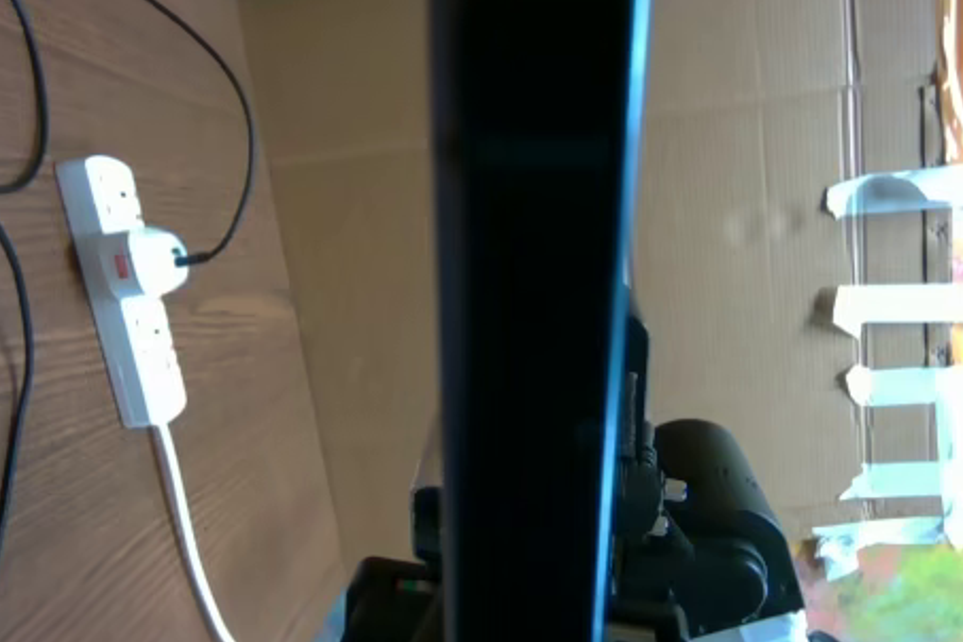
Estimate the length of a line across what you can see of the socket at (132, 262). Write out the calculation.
True size ≈ 20.6 cm
Edge pixels: (104, 155), (173, 416)
Apparent size = √((173 - 104)² + (416 - 155)²) = 270 px
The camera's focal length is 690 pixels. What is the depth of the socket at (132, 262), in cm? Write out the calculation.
Depth = focal length · true size / apparent size = 690 · 20.6 / 270 = 52.6 cm
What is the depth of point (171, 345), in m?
0.567
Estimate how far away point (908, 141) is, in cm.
87.4
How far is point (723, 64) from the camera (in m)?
0.861
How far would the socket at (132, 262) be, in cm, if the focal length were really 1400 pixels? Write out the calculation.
Depth = focal length · true size / apparent size = 1400 · 20.6 / 270 = 106.8 cm
